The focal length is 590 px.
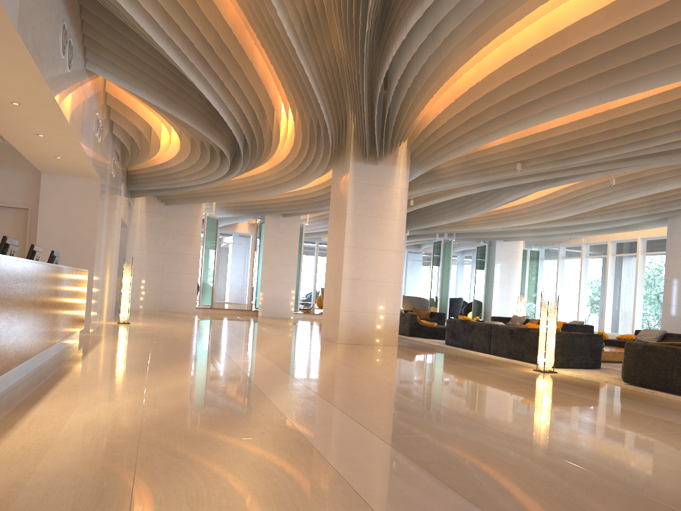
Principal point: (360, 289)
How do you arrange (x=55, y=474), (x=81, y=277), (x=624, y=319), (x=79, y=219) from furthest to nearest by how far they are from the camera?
(x=624, y=319)
(x=79, y=219)
(x=81, y=277)
(x=55, y=474)

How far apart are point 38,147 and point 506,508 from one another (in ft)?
25.0

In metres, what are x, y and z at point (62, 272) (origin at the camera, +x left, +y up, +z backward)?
(3.39, 0.19, -6.70)

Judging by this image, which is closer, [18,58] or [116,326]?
[18,58]

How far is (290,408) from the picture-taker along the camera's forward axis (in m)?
4.69

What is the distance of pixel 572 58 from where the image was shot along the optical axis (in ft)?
22.4

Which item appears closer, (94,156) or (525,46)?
(525,46)

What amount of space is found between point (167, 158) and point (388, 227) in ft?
20.5

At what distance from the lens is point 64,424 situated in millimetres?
3701

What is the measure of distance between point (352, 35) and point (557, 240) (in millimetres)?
18175

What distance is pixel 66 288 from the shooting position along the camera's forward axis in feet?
23.4

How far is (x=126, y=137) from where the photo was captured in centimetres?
1204

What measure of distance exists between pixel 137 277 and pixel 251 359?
13.1 meters

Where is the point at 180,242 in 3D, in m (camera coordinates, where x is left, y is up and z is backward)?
(6.06, 1.58, -19.80)

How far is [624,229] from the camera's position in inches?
718

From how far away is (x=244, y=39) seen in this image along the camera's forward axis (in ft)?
24.2

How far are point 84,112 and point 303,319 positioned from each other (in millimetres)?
13825

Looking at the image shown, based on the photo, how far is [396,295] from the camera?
11705mm

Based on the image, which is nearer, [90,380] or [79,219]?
[90,380]

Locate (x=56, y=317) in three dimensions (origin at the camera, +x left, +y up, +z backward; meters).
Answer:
(3.37, -0.30, -6.52)

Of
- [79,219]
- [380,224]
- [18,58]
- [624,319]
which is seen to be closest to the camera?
[18,58]

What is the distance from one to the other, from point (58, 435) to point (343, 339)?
26.4 feet

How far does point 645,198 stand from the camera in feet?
47.7
